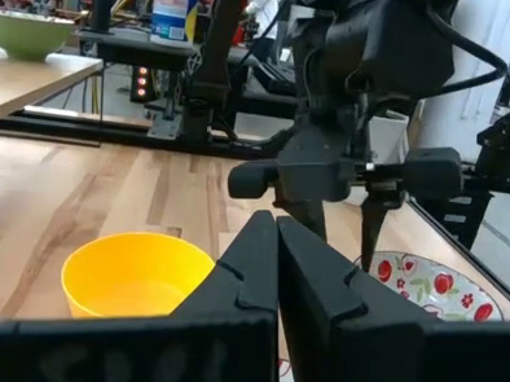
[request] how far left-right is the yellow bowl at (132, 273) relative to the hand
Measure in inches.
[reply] 4.6 in to the left
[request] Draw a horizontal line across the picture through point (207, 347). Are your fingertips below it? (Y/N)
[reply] N
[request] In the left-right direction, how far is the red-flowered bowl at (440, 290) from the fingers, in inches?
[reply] 6.8 in to the right
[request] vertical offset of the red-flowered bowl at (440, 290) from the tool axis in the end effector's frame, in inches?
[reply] 7.4 in down
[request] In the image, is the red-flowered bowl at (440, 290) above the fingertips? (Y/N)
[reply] N
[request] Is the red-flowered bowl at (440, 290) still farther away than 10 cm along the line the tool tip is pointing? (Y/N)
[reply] Y
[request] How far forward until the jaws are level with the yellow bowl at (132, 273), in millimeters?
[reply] ~246 mm
